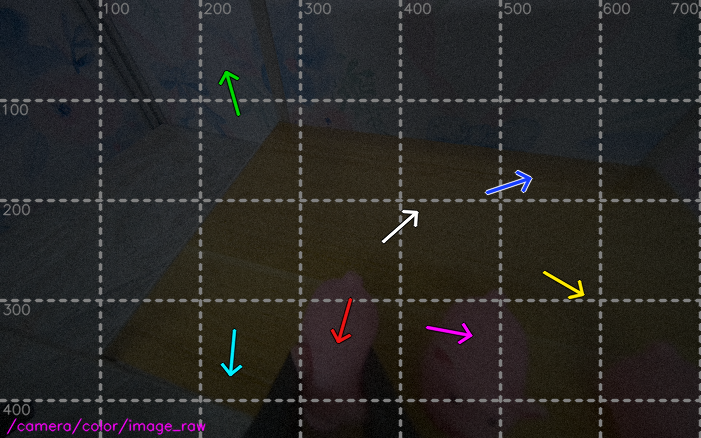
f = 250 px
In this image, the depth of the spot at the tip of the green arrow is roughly 45.5 cm.
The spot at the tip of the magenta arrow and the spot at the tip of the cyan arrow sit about 9.6 cm from each other.
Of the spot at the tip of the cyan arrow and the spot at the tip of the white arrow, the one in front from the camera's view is the spot at the tip of the cyan arrow.
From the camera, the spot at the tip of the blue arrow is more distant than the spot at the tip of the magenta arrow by 8.3 cm.
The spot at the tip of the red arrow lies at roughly 7.9 cm from the camera.
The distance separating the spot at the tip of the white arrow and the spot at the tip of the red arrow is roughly 10.1 cm.
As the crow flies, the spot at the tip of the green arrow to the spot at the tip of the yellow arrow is 54.4 cm.
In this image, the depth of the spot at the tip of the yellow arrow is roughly 11.9 cm.
